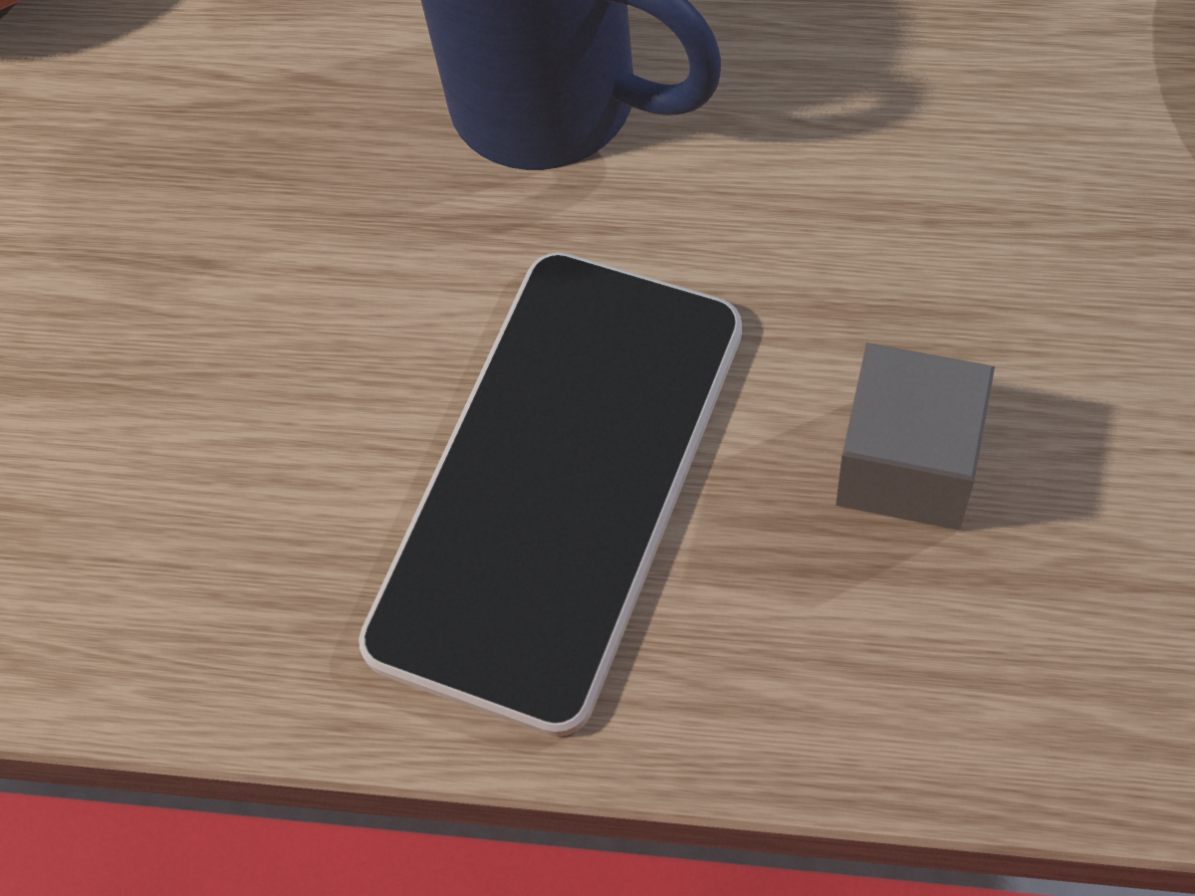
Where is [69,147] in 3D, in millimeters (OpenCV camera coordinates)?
(-185, -105, 602)

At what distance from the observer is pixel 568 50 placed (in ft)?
1.745

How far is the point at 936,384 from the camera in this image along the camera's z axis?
49.5 cm

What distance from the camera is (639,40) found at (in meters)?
0.604

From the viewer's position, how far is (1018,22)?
0.595m

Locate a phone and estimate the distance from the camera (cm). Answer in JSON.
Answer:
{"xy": [553, 494], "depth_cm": 52.1}

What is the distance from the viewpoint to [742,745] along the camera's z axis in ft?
1.614

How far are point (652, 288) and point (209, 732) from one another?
193 mm

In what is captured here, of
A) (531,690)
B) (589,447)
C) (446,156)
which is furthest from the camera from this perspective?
(446,156)

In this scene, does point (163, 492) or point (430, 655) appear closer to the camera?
point (430, 655)

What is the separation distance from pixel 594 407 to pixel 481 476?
1.61 inches

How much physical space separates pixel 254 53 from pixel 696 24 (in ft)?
0.590

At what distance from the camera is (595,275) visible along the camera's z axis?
0.554 meters

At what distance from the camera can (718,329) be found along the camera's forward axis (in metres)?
0.542

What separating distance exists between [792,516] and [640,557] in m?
0.049

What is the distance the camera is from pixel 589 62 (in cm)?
54.3

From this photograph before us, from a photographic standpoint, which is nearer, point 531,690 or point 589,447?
point 531,690

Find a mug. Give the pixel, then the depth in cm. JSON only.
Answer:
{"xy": [558, 74], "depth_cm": 54.0}

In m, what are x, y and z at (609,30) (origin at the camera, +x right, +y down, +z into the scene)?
(0.004, -0.131, 0.541)
